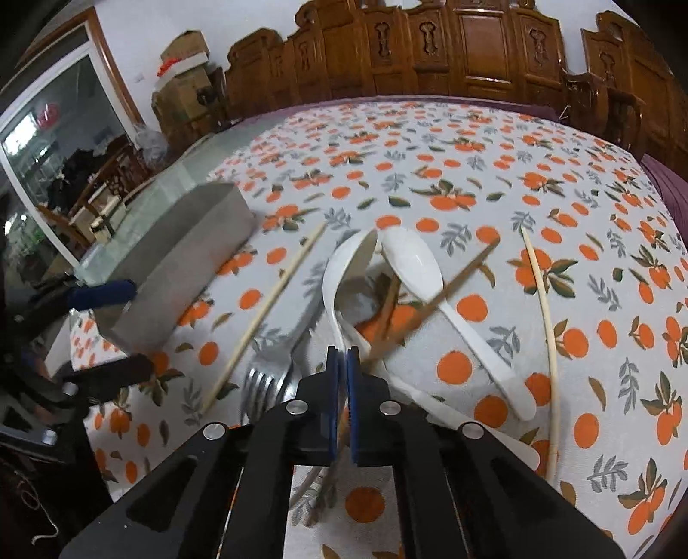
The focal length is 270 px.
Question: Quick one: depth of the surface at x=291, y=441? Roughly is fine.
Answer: 0.07 m

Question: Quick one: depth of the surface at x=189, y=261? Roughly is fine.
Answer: 0.22 m

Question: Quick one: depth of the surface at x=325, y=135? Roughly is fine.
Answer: 0.42 m

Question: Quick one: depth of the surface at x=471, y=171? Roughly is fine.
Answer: 0.25 m

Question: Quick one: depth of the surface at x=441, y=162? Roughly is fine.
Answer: 0.27 m

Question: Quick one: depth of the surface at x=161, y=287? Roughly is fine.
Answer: 0.20 m

